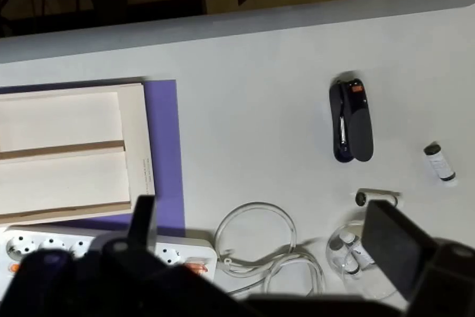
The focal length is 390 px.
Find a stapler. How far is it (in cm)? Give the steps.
Location: (350, 116)
Endpoints: (348, 81), (354, 157)
Span in the image = √((354 − 348)² + (157 − 81)²) = 76 px
True span ≈ 11.5 cm
Depth = focal length × true span ÷ span in the image = 390 × 11.5 ÷ 76 = 59.0 cm
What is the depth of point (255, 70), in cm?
59.6
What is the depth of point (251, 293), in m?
0.659
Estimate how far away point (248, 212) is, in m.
0.635
